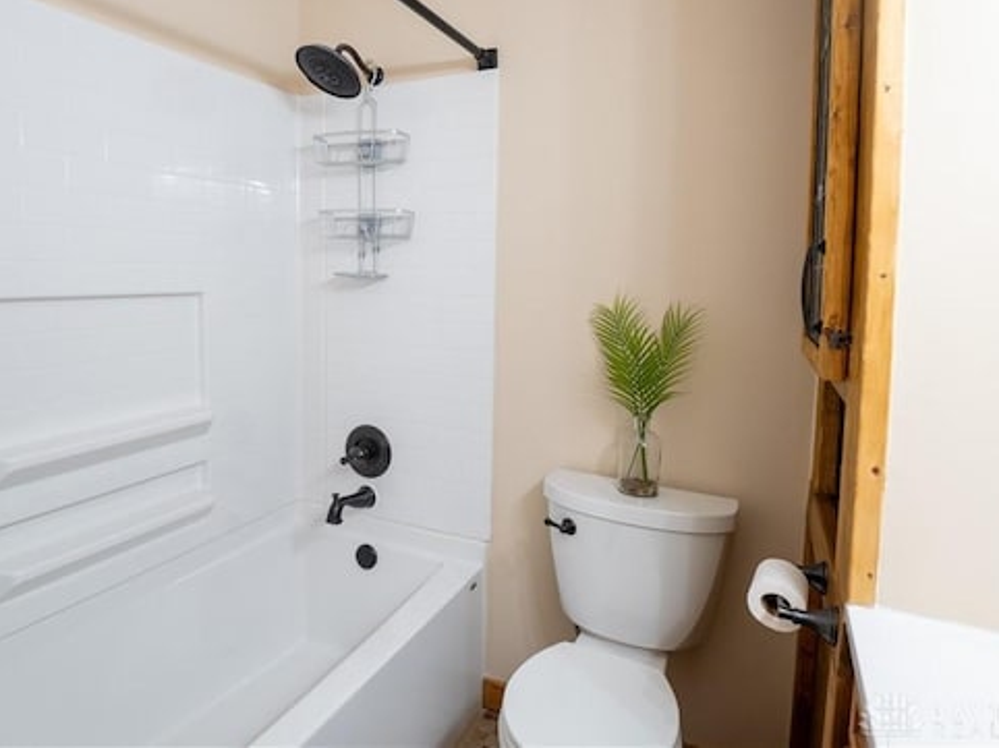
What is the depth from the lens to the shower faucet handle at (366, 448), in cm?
204.7
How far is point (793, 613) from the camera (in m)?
1.048
